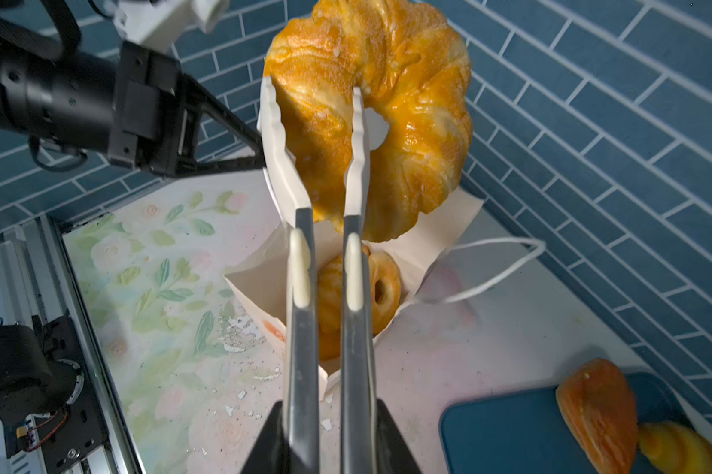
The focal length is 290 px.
Q1. If the brown pastry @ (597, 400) were dragged vertically to the bottom of the photo, would the bottom-left quarter contain it?
A1. No.

Q2. Which half, bottom or top, does the brown pastry occupy after the frame is given a three-quarter turn clockwise?
A2. Top.

